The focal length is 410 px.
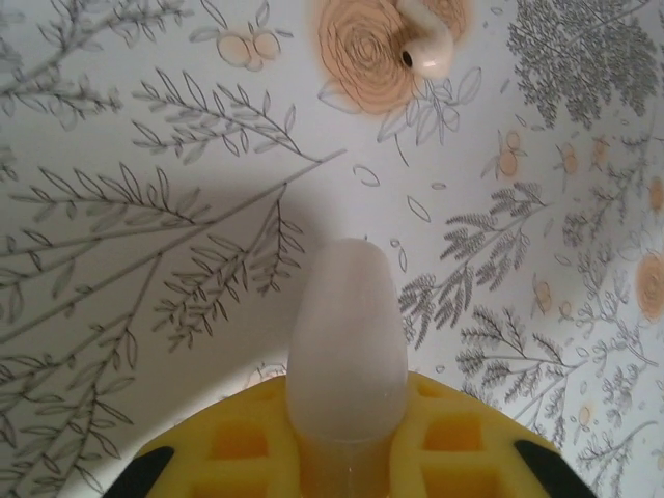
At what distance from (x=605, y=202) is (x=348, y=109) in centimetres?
16.2

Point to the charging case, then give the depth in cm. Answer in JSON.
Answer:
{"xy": [430, 54], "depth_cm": 13.6}

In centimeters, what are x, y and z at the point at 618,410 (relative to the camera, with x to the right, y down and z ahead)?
(15.0, 8.5, 21.2)

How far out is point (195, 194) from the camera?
0.107 meters

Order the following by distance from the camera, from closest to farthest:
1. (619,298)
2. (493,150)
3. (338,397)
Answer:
(338,397), (493,150), (619,298)

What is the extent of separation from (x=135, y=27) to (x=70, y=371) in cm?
8.5

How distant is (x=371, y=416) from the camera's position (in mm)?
62

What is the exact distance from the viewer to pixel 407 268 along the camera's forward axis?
0.467 ft

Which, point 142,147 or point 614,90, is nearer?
point 142,147

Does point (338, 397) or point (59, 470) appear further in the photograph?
point (59, 470)

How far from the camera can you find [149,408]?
3.92 inches

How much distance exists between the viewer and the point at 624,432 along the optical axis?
0.702 ft

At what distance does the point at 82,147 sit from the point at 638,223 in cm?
27.1

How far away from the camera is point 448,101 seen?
0.510 feet

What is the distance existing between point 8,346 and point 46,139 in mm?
46

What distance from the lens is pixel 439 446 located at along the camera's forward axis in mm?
67

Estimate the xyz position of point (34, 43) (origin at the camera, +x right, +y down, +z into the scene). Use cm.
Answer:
(-6.8, -4.6, 9.0)

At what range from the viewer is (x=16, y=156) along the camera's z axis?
0.088m
